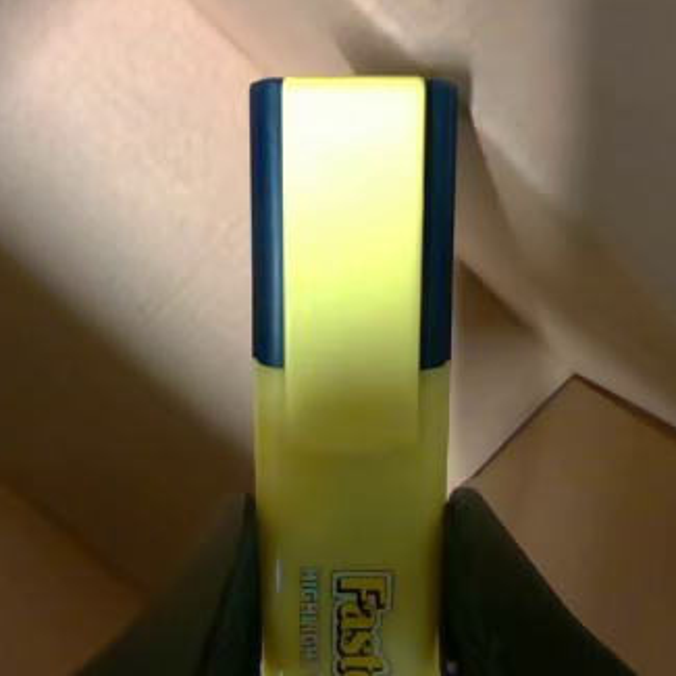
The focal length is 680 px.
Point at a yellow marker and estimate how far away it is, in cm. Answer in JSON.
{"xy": [352, 134], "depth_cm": 7.3}
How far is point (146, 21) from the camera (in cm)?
16.9
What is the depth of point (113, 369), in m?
0.18
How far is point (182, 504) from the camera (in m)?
0.19
